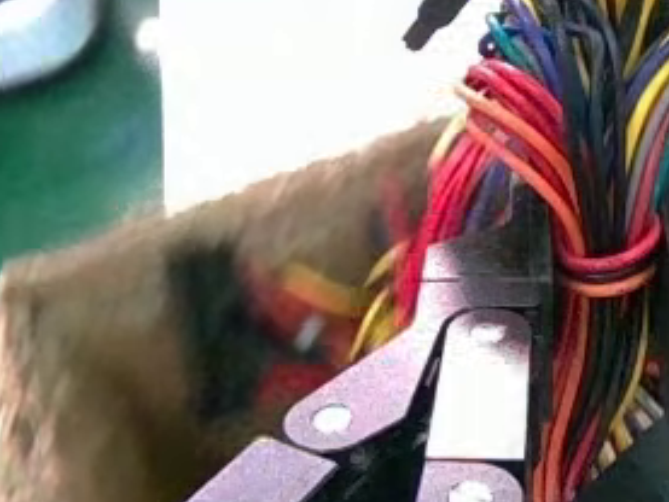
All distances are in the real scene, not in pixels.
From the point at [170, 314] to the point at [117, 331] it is 2 centimetres.
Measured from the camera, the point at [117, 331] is 33 centimetres away.
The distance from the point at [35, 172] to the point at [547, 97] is 208 centimetres.
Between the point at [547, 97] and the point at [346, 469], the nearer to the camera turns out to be the point at [346, 469].
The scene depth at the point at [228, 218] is 32 centimetres.
